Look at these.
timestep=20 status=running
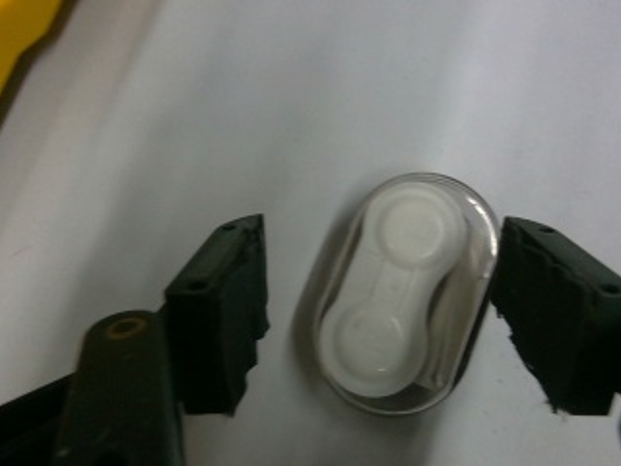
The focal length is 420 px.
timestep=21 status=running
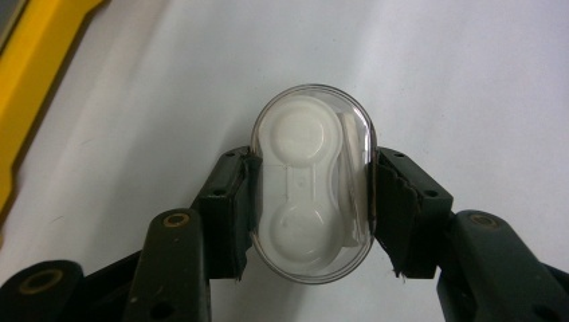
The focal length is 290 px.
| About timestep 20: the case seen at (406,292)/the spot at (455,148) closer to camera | the case seen at (406,292) |
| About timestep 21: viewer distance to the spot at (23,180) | 5.2 inches |
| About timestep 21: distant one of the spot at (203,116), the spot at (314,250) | the spot at (203,116) |
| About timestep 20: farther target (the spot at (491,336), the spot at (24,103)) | the spot at (24,103) |
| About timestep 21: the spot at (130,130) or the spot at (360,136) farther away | the spot at (130,130) |
